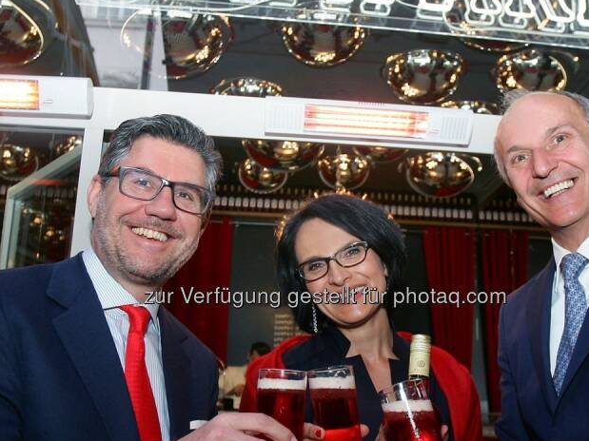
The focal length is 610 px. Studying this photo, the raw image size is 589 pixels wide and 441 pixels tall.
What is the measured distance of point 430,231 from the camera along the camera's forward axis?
8117mm

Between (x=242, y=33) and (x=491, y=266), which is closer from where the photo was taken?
(x=242, y=33)

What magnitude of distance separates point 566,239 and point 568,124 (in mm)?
341

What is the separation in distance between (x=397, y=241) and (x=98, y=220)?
41.9 inches

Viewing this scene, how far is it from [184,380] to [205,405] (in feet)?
0.35

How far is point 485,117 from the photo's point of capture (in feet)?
9.51

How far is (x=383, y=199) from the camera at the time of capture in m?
8.15

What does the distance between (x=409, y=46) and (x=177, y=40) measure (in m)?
1.43

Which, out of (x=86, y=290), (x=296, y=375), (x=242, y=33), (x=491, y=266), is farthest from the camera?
(x=491, y=266)

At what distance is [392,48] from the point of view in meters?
3.75

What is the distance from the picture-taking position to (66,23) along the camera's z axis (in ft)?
10.6

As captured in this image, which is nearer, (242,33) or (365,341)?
(365,341)

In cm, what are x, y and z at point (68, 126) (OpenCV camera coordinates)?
(-99, -41, 278)

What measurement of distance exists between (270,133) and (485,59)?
78.0 inches

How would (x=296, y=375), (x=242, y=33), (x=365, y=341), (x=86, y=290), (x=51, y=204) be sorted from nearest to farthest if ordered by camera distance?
(x=296, y=375), (x=86, y=290), (x=365, y=341), (x=51, y=204), (x=242, y=33)

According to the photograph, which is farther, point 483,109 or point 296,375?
point 483,109

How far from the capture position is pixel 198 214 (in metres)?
1.76

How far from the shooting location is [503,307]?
81.5 inches

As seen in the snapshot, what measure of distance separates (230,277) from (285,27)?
1428 mm

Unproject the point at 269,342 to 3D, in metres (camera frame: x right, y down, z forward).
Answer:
(-0.29, 1.48, 7.46)

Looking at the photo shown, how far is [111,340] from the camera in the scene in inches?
59.8

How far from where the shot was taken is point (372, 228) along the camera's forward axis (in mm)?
2209

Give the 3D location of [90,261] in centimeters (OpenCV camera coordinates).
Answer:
(-55, 11, 171)
